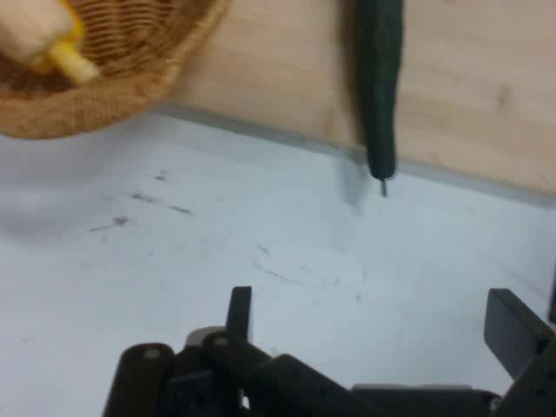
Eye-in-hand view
<question>Looking at this photo, what's the depth of the surface at <209, 233> in cm? No need to be exact.</question>
<answer>Approximately 38 centimeters</answer>
<question>What is the depth value of the surface at <152, 122> in cm? No need to be exact.</question>
<answer>Approximately 38 centimeters</answer>
<question>How far does the surface at <94, 304> lie from the point of view of this shot in cm? No need to be exact.</question>
<answer>Approximately 37 centimeters</answer>
<question>Estimate depth: the surface at <483, 60>. (in cm) No need to be exact.</question>
<answer>Approximately 39 centimeters</answer>
<question>Can you tell how far the surface at <514, 163> is from the camera in cm? No need to be exact.</question>
<answer>Approximately 39 centimeters</answer>
